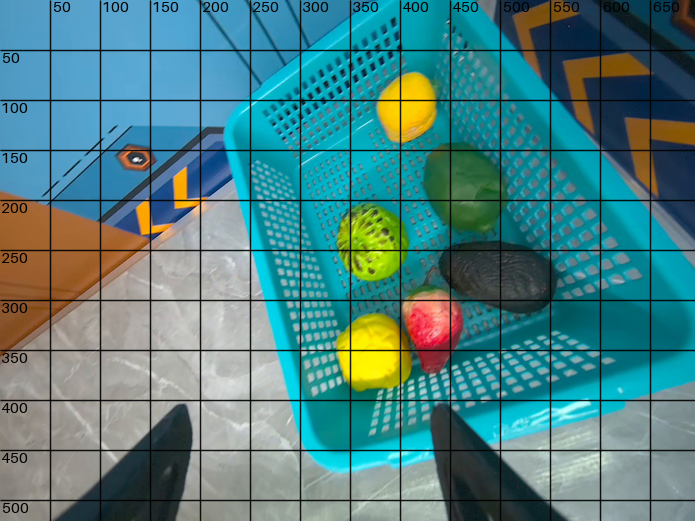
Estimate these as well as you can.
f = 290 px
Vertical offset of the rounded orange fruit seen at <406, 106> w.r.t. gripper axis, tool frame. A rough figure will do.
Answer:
Offset is 78 mm up.
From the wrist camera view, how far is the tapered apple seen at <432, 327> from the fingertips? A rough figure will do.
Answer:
Around 186 mm, I'd say.
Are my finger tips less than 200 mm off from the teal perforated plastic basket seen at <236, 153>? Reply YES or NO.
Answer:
NO
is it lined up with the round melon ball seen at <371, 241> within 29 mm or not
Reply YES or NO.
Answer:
NO
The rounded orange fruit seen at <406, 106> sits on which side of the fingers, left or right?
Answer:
My answer: right.
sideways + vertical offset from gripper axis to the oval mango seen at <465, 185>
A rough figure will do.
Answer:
I'd say 140 mm right and 20 mm up.
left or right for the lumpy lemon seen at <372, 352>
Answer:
From what I can see, right.
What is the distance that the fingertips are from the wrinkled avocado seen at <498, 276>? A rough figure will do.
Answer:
It measures 217 mm.
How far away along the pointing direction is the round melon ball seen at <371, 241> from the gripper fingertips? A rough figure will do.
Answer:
Something like 185 mm.
